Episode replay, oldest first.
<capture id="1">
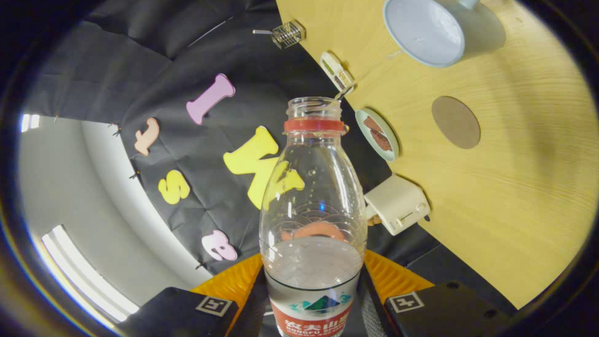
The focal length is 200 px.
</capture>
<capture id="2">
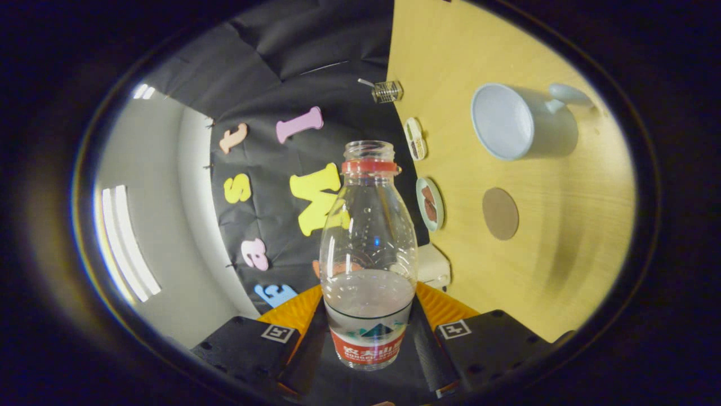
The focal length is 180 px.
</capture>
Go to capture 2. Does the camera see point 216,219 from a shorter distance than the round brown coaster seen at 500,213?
No.
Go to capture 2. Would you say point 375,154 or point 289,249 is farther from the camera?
point 289,249
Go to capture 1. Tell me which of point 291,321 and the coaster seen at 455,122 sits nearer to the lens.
point 291,321
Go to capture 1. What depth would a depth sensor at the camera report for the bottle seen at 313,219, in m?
0.089
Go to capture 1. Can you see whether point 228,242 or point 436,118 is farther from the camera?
point 228,242
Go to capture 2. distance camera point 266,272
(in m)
1.021
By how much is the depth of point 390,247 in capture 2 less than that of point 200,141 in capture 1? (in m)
0.845
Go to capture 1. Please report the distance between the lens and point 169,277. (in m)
1.439
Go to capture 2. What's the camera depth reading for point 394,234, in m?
0.095
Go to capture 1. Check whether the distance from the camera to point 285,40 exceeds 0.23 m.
Yes.
